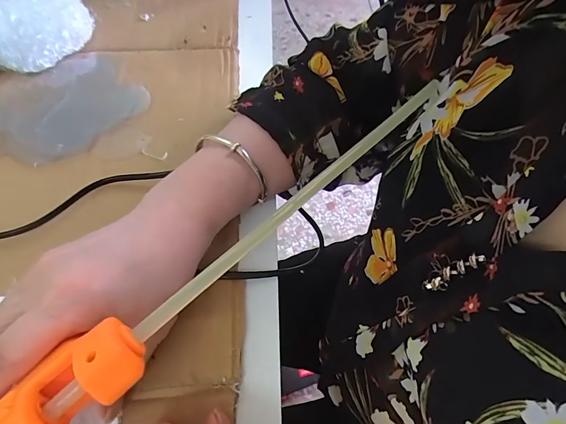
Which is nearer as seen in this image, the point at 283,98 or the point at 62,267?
the point at 62,267

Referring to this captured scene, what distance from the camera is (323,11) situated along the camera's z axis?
6.680 ft

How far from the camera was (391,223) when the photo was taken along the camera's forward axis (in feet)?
0.852

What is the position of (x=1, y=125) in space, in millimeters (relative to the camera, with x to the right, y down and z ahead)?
(-261, -81, 354)

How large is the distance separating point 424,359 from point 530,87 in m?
0.152

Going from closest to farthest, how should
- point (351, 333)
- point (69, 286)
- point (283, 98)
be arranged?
point (69, 286), point (283, 98), point (351, 333)

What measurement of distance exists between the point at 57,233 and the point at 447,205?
0.272 metres

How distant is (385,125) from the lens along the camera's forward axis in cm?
21.9

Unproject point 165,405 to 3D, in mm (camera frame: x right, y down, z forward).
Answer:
(-68, 112, 219)

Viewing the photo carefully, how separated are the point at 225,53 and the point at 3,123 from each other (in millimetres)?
227

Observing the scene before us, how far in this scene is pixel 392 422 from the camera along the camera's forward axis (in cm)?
27.0

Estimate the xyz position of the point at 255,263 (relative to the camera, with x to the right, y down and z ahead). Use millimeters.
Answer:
(-20, 38, 279)

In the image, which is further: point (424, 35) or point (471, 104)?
point (424, 35)

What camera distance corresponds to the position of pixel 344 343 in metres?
0.316

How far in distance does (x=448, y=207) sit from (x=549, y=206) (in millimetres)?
54

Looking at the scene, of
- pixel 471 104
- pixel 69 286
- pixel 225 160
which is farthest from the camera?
pixel 225 160

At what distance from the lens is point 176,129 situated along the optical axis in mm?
342

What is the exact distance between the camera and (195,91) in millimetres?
381

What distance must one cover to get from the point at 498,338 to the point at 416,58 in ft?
0.579

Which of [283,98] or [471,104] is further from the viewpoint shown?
[283,98]

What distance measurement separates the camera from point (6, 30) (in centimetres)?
38.0

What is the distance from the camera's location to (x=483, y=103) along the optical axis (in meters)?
0.196

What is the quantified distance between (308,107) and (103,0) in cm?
37.4
